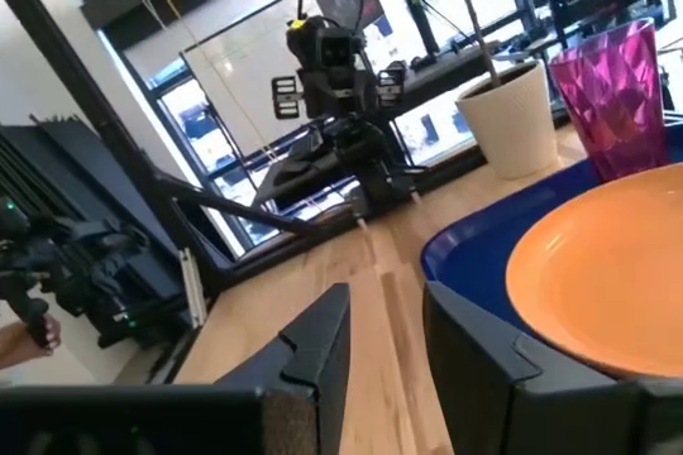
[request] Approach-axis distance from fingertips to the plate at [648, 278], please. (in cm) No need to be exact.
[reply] The plate at [648, 278] is 19cm ahead.
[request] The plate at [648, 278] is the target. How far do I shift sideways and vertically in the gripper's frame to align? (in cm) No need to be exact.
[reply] Go 22cm right and 9cm down.
